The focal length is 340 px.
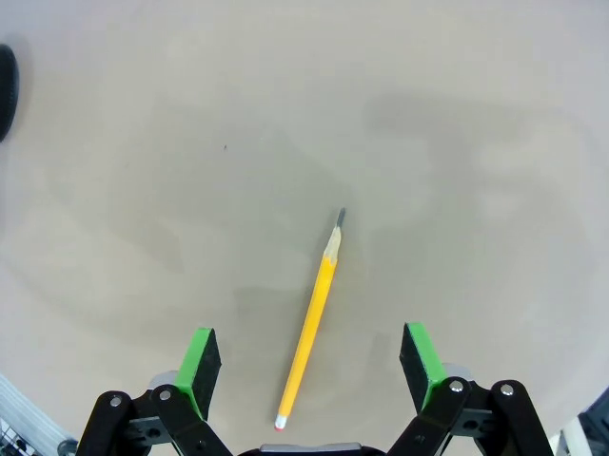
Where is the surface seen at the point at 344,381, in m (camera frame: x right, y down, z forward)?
(0.025, 0.090, 0.203)

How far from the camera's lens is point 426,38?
13.7 cm

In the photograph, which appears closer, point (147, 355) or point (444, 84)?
point (444, 84)

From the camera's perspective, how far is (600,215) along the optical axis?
14.9cm

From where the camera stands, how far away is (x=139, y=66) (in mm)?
157

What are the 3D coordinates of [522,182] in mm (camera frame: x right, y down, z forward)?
(112, -28, 152)

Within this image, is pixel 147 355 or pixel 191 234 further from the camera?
pixel 147 355

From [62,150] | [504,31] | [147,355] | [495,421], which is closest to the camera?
[495,421]

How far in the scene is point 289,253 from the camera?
180mm

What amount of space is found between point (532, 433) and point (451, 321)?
0.107 meters

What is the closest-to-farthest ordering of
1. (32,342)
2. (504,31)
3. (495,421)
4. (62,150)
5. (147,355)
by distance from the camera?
(495,421) → (504,31) → (62,150) → (147,355) → (32,342)

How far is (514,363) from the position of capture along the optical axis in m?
0.186

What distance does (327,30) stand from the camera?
142mm

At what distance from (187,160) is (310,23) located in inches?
3.65

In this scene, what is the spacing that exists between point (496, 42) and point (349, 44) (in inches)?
2.91

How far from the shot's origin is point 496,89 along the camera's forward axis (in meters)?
0.140

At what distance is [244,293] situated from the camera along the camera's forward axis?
19.1 centimetres

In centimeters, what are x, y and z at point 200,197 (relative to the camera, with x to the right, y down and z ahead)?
(-5.5, -2.2, 17.6)

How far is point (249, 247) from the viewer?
7.15 inches

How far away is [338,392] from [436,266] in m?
0.103

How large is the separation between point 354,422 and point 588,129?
0.236m

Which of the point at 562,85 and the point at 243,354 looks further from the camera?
the point at 243,354

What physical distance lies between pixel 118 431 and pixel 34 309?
8.73 inches
